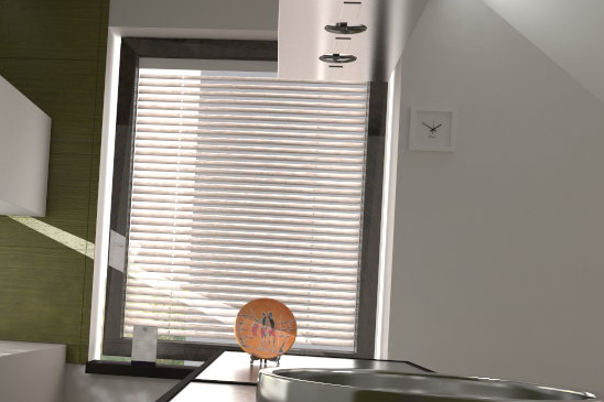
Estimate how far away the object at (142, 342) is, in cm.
421.2
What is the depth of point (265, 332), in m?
2.818
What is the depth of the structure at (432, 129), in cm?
396.6
